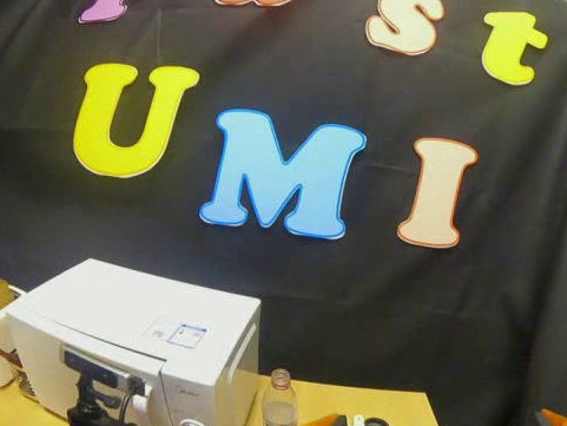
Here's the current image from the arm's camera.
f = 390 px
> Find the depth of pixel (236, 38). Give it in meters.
I'd estimate 0.814 m.
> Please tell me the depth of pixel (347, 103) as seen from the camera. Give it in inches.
Looks like 31.8 in.
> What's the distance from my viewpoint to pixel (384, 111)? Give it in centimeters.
The camera is 80.6 cm from pixel (384, 111).
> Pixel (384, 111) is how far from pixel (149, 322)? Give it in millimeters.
I get 669 mm.
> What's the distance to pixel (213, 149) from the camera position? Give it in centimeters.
Roughly 82.2 cm from the viewpoint.
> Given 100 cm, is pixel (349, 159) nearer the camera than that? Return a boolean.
True
